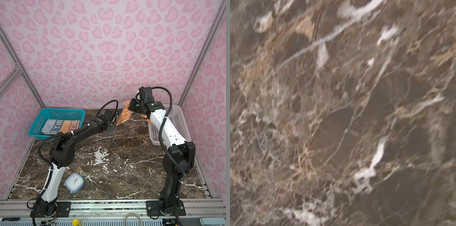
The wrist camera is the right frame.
Could you estimate how far the point at [301, 159] is from the camera?
(A) 67.8 centimetres (B) 10.1 centimetres (C) 19.0 centimetres (D) 35.9 centimetres
C
Give me the range from the camera to the point at [444, 156].
(A) 9.2 centimetres (B) 15.5 centimetres
B
How far is the point at [264, 168] located from the point at [444, 156]?
(A) 11.3 centimetres (B) 23.3 centimetres (C) 48.0 centimetres (D) 5.5 centimetres
A
How far is the point at [397, 63] from where the picture was taken?
(A) 17.8 centimetres (B) 10.8 centimetres
A
how far past the point at [434, 32] is the point at [259, 72], depth-wise
(A) 43.4 centimetres (B) 20.7 centimetres (C) 4.7 centimetres (D) 9.9 centimetres
C
